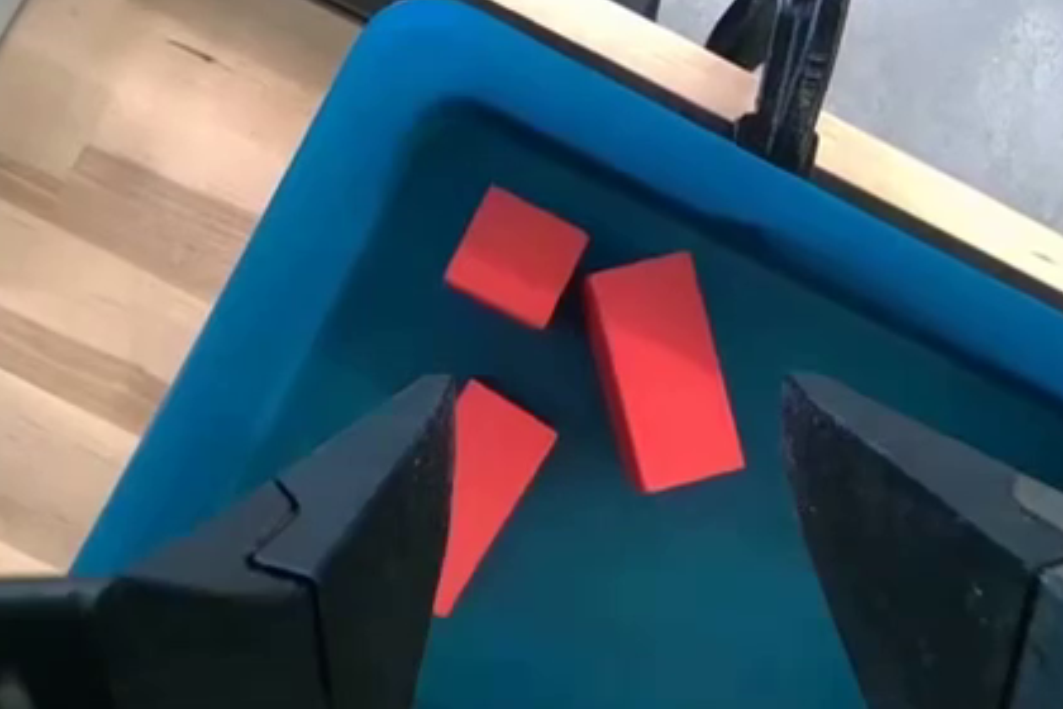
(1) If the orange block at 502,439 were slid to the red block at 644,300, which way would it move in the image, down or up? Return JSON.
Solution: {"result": "up"}
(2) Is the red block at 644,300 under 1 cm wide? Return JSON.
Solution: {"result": false}
